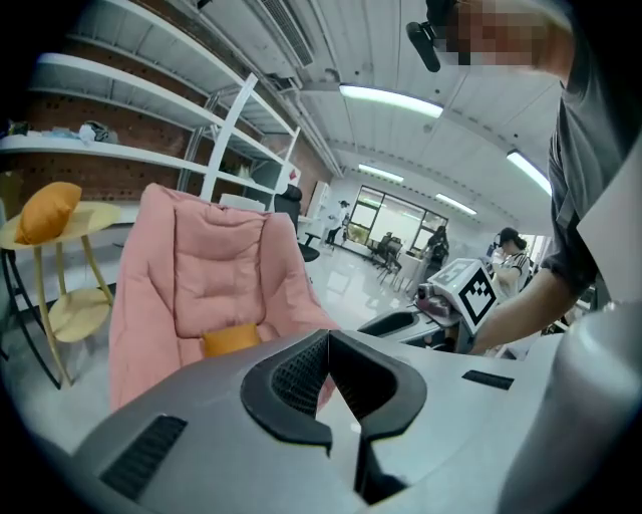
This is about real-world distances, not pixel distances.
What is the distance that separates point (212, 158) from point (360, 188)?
4632 mm

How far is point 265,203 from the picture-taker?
2.058 metres

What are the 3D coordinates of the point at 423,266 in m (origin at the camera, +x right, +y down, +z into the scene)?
(1.850, 0.177, 2.549)

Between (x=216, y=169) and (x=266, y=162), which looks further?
(x=266, y=162)

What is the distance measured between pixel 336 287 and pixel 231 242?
79.43 inches

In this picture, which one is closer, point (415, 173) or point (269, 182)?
point (269, 182)

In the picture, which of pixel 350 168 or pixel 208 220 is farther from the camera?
pixel 350 168

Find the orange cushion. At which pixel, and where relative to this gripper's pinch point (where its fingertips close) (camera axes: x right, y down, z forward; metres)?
(231, 339), offset (-0.310, 0.214, 0.300)

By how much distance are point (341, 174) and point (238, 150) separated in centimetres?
370.0

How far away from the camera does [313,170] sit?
3.987 meters

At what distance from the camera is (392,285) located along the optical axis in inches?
131.98

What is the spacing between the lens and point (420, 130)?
186.7 centimetres

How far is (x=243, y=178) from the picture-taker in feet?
5.051

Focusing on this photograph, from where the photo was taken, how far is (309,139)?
9.739ft

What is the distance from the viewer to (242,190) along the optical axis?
2.153m

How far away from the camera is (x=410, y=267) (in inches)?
111.49

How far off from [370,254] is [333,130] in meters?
3.766

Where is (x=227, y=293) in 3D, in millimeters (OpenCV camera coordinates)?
(-397, 149, 547)
